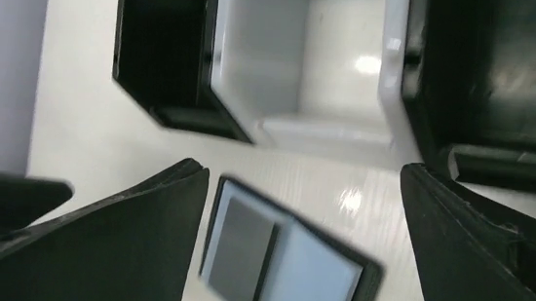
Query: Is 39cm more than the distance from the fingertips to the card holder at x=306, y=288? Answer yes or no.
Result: yes
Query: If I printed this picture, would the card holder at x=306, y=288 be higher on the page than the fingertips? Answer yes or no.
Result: no
